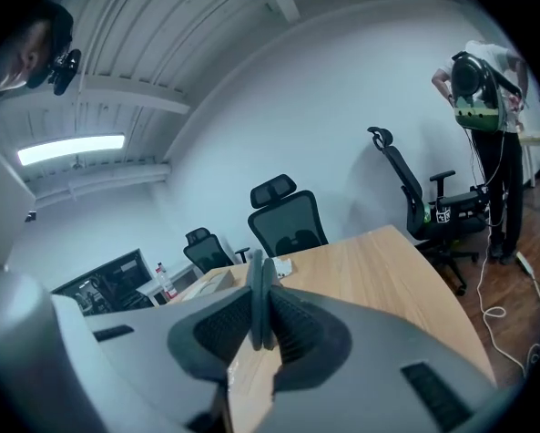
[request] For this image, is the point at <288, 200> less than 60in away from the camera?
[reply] Yes.
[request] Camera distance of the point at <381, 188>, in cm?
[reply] About 105.6cm.
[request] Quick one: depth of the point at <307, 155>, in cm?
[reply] About 125.5cm.
